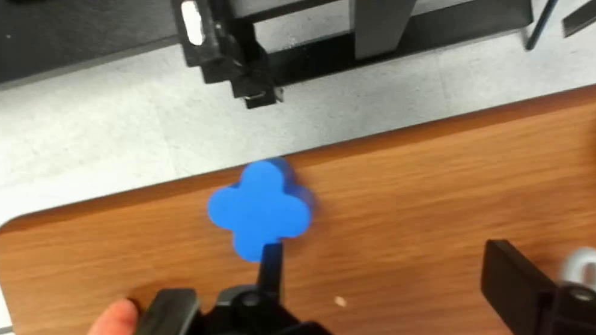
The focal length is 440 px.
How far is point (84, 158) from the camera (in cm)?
103.3
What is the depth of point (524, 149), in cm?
20.9
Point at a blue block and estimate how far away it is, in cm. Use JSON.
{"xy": [259, 208], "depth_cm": 20.8}
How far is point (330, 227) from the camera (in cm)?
22.8
